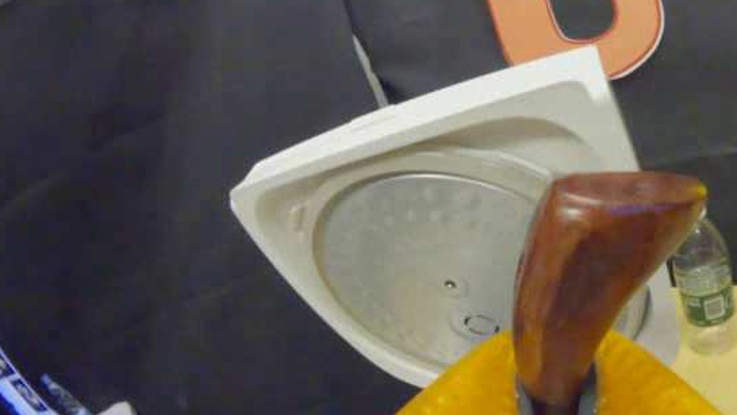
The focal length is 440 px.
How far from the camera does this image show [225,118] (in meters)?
0.858

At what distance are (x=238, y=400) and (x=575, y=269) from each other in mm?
956

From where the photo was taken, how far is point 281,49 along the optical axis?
2.421ft

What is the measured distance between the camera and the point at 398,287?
0.240 metres

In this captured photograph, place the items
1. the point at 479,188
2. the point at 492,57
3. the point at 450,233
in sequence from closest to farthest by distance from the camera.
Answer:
the point at 479,188, the point at 450,233, the point at 492,57

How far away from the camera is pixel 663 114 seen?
1.559 ft

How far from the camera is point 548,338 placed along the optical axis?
8.6 cm

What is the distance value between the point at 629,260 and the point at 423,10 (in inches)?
29.75

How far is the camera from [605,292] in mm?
75

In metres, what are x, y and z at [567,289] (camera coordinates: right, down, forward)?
(0.037, 0.019, 0.077)

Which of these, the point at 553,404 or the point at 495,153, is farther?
the point at 495,153

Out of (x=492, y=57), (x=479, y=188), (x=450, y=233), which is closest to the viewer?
(x=479, y=188)

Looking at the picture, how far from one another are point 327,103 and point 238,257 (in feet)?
1.321

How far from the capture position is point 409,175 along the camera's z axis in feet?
0.602

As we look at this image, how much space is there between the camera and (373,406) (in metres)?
0.933

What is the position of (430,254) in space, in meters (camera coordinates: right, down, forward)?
(0.030, 0.026, 0.213)

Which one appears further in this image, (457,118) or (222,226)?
(222,226)

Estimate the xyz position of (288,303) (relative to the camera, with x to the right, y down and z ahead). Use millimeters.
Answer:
(-186, 230, 911)

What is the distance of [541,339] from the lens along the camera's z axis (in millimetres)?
88

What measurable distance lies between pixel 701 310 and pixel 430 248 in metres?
0.350

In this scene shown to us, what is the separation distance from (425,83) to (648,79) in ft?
1.298

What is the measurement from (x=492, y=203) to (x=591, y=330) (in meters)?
0.097

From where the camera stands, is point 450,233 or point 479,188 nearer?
point 479,188
